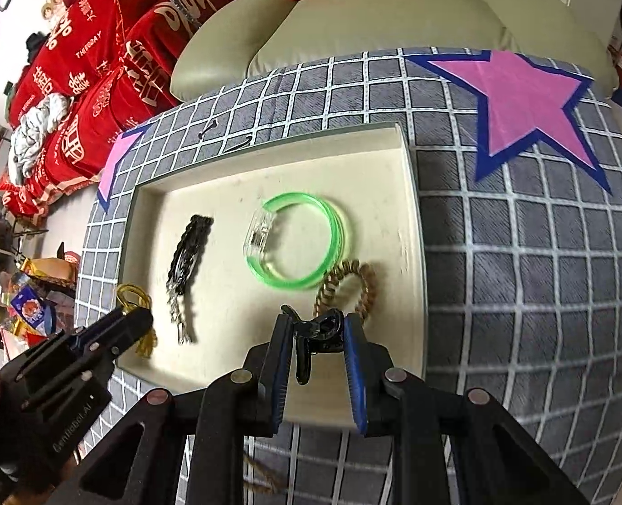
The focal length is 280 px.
How far does the surface at (301, 88) lie from the point of view of this shot? Roughly is fine.
=> 270 mm
Could you estimate how far the surface at (485, 132) is from the camera? Roughly is fine.
=> 192 mm
i need the depth for the surface at (505, 99)
Roughly is fine.
=> 190 mm
